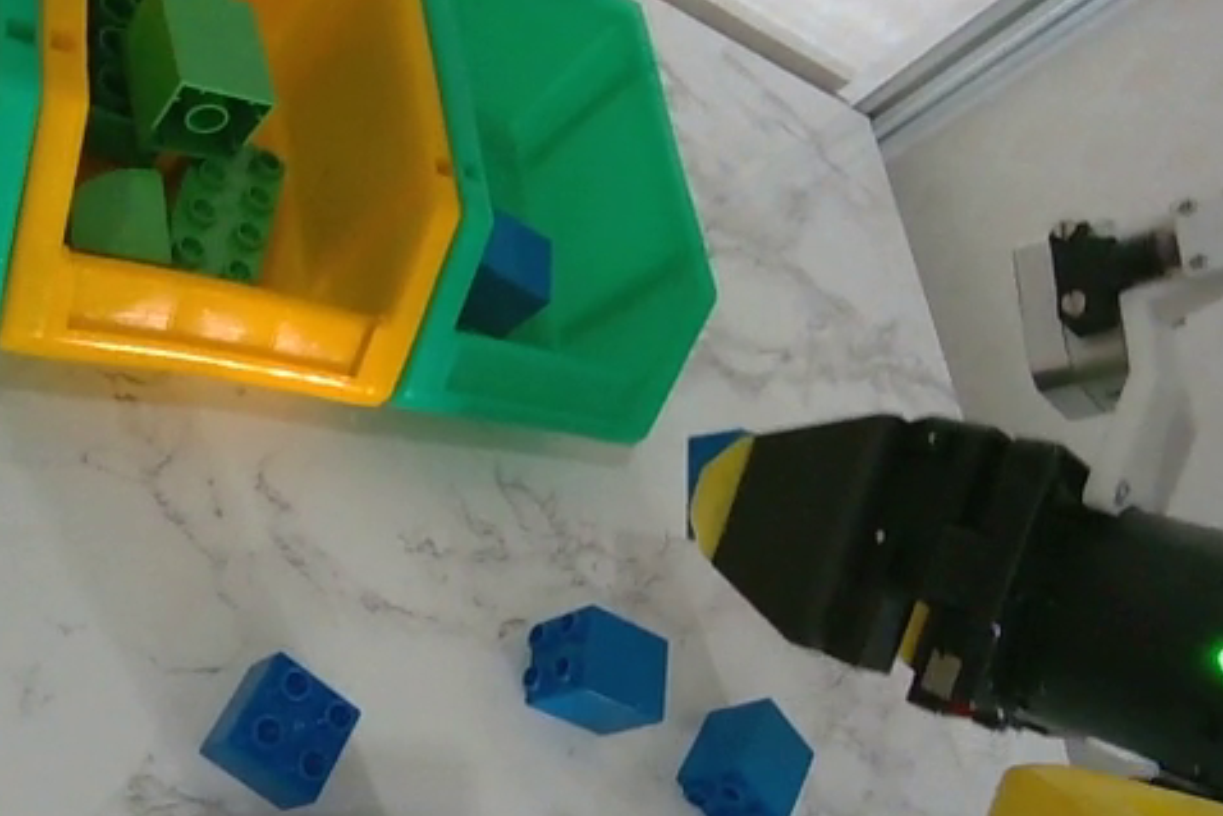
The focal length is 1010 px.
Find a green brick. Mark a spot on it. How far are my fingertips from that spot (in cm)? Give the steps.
Where the fingertips would meet: at (480, 811), depth ~ 9.5 cm
Green brick: at (203, 88), depth ~ 28.6 cm
Ahead = object depth - fingertip depth = 28.6 - 9.5 = 19.1 cm
Right of the fingertips ~ -7.7 cm
Down from the fingertips ~ -14.8 cm
Total distance = sqrt(ahead**2 + right**2 + down**2) = sqrt(19.1**2 + (-7.7)**2 + (-14.8)**2) = 25.4 cm
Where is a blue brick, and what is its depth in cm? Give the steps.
Pixel: (277, 740)
Opposite edges: (249, 784), (317, 682)
Span in pixels = sqrt((317 - 249)**2 + (784 - 682)**2) = 123 px
Physical span ~ 3.4 cm
Distance from the camera = focal length * physical span / span in pixels = 1010 * 3.4 / 123 = 27.9 cm
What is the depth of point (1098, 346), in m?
0.235
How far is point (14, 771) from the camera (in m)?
0.253
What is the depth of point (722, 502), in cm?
26.4
